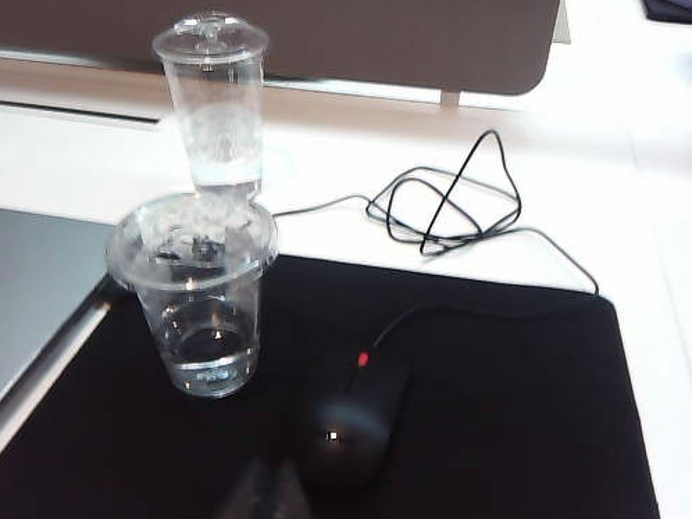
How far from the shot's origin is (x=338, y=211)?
57.7 cm

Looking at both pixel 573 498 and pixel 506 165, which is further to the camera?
pixel 506 165

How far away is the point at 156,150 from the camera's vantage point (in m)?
0.668

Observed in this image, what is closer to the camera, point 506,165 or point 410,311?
point 410,311

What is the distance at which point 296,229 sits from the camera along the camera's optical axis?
554mm

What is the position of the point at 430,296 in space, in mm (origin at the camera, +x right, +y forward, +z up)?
(63, 478, -28)

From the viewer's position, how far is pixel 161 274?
1.093 ft

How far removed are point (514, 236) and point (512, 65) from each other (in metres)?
0.253

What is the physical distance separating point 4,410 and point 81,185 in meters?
0.281

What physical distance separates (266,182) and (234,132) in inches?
3.53

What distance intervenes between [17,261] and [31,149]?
0.239m

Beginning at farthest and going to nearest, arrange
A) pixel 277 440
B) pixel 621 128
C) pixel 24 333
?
pixel 621 128, pixel 24 333, pixel 277 440

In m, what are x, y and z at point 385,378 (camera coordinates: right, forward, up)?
(0.024, 0.387, -0.072)

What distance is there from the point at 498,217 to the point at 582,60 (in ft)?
1.449

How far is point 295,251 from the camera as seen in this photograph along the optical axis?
1.731 ft

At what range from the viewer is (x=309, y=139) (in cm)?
69.2

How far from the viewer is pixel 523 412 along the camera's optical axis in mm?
392

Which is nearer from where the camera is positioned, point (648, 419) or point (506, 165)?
point (648, 419)

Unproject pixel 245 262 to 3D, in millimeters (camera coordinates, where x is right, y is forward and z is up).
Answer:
(-54, 338, -2)

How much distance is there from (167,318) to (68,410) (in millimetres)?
101

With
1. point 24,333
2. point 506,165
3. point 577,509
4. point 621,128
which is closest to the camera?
point 577,509

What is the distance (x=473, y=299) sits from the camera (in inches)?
18.70

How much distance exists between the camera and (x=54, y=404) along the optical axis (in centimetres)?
39.3
